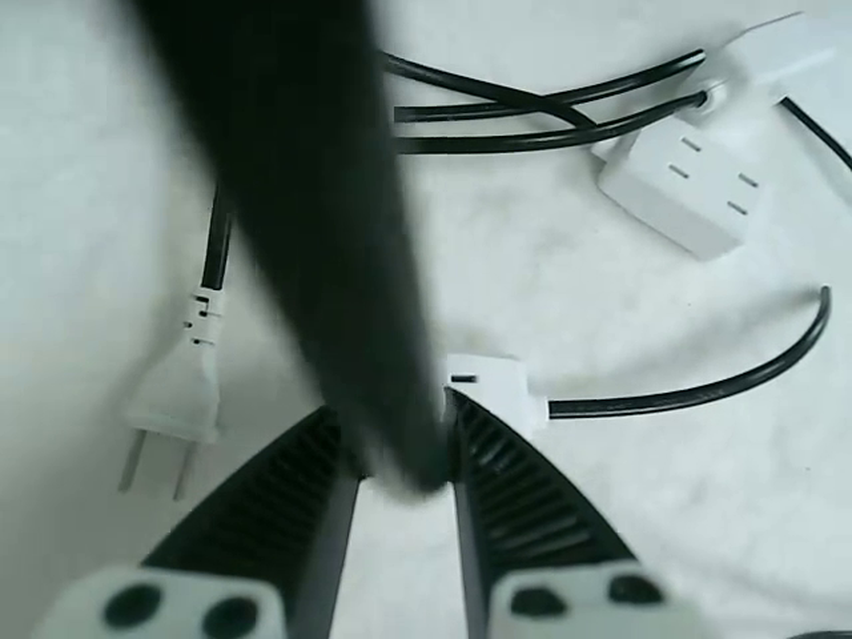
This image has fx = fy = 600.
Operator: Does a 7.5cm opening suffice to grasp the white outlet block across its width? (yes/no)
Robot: yes
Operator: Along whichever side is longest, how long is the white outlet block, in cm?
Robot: 4.9
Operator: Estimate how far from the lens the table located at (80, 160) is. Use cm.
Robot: 17.8
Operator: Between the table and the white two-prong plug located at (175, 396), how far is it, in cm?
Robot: 7.8
